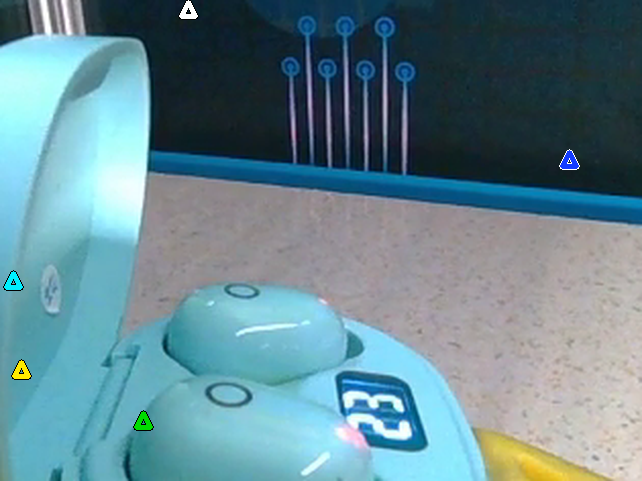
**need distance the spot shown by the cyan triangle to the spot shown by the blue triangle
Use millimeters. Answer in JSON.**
{"answer_mm": 678}

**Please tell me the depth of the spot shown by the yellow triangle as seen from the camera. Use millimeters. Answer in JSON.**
{"answer_mm": 64}

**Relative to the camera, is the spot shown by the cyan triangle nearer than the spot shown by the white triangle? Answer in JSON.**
{"answer": true}

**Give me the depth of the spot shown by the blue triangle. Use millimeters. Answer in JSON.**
{"answer_mm": 683}

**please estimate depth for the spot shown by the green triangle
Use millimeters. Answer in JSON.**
{"answer_mm": 69}

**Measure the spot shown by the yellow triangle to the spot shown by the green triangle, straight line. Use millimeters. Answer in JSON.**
{"answer_mm": 11}

